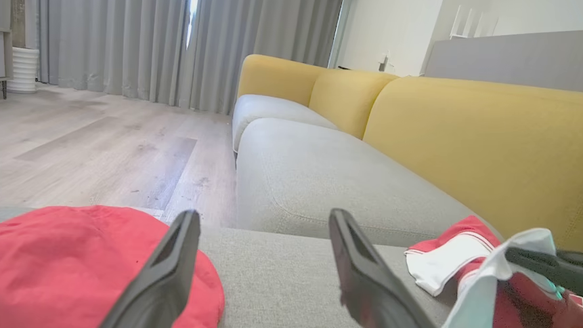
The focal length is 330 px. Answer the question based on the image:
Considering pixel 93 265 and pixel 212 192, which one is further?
pixel 212 192

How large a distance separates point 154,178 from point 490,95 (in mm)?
1304

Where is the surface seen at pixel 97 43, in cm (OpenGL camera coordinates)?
(-191.7, 120.3, -320.8)

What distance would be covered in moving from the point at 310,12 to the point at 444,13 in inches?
75.97

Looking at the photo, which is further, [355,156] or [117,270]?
[355,156]

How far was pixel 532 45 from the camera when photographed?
125.4 centimetres

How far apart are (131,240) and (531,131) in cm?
89.2

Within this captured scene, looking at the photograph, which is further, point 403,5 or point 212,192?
point 403,5

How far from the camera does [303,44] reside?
11.729 ft

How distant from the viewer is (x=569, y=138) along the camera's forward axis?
0.726m

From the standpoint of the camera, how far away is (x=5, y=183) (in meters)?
1.113

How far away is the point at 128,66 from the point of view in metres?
3.310

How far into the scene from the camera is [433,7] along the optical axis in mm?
1887

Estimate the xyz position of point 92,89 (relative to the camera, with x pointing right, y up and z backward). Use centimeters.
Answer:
(-205.1, 77.7, -330.4)

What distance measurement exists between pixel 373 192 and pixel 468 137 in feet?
1.430

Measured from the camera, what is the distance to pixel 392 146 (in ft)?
4.683

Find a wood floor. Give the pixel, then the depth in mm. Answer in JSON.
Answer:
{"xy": [31, 151], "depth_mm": 1451}

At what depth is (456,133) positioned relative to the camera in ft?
3.490
